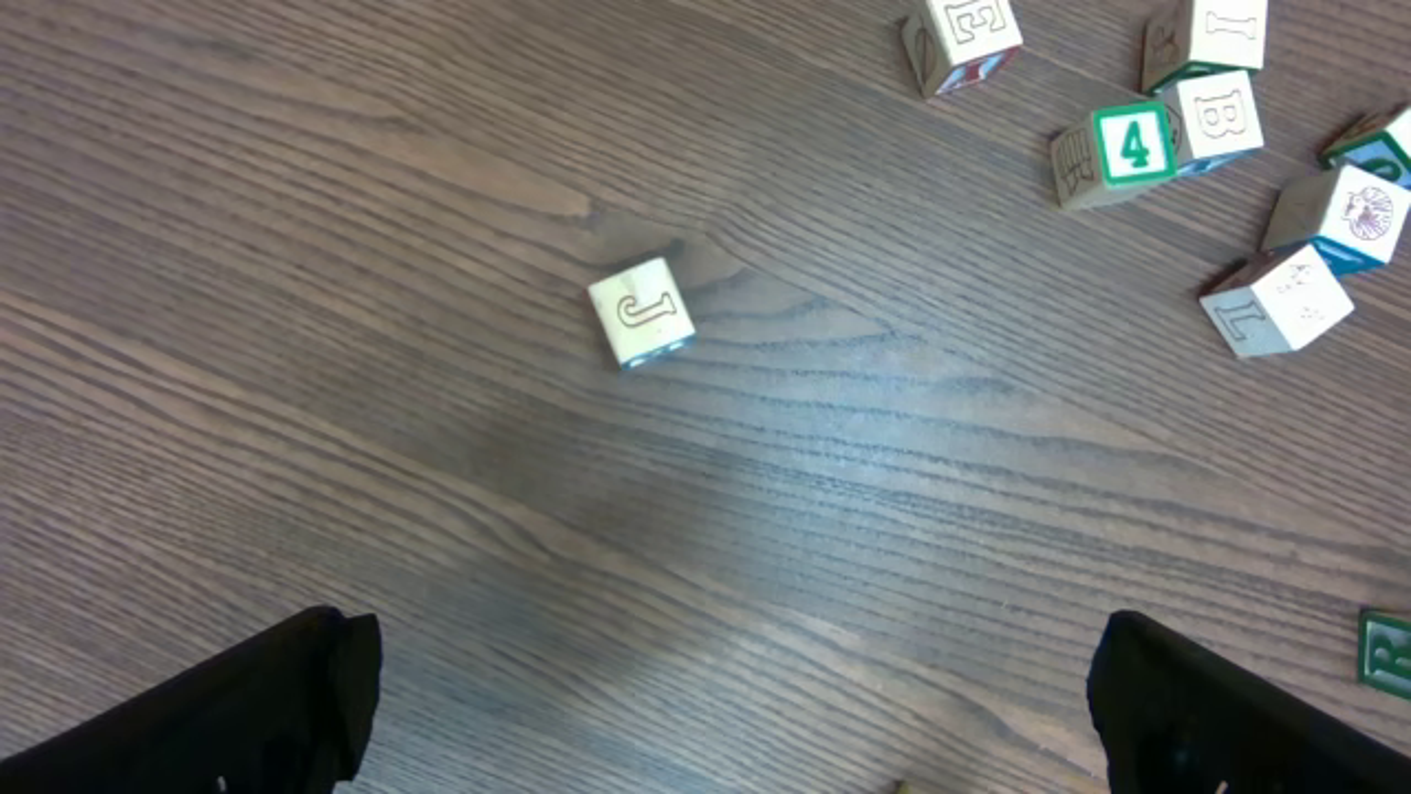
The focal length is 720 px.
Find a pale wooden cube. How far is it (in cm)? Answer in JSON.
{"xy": [640, 305], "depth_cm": 25.6}
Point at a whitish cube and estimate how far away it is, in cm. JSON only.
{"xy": [1187, 51], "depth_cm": 27.3}
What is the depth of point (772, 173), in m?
0.292
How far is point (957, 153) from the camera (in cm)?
29.7
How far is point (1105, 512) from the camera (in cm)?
29.3
